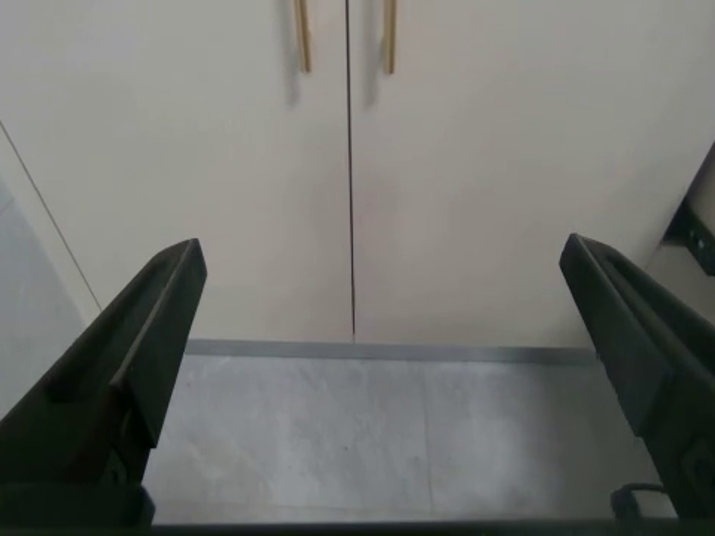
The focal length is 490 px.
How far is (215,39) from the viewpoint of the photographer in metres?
0.43

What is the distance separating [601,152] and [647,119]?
0.160 ft

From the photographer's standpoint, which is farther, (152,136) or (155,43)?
(152,136)

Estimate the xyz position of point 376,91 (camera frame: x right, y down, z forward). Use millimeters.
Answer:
(18, -167, 463)

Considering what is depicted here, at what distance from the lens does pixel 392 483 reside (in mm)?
677

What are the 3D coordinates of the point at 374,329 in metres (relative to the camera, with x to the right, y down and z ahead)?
(0.025, 0.091, 0.708)

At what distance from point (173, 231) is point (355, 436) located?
0.40m

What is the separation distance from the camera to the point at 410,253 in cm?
60.3

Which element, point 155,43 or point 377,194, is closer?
point 155,43

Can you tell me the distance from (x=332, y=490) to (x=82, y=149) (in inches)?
21.01

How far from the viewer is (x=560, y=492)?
664 millimetres

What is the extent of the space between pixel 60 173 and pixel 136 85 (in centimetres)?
15.4

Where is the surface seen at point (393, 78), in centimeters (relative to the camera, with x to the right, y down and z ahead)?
(3.4, -17.6, 45.3)

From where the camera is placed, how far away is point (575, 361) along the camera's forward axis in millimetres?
808

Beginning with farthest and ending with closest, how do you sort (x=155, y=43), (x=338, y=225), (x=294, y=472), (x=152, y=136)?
1. (x=294, y=472)
2. (x=338, y=225)
3. (x=152, y=136)
4. (x=155, y=43)

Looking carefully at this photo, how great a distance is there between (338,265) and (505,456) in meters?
0.38

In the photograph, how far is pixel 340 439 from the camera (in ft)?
2.38

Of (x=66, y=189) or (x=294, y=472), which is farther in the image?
(x=294, y=472)

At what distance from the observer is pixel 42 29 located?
0.43 metres

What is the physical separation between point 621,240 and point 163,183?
0.54m

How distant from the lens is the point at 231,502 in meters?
0.66

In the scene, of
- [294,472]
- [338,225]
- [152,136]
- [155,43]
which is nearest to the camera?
[155,43]

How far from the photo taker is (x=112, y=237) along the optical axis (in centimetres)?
59.3
